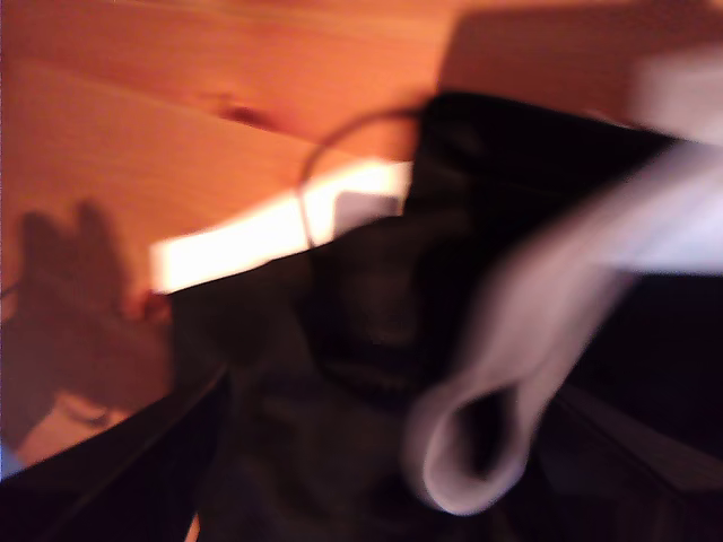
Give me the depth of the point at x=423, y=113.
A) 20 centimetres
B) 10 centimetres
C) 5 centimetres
A
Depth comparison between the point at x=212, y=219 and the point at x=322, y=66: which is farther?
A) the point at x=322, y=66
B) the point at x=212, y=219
B
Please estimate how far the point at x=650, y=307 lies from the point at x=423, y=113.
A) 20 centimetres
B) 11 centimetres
B
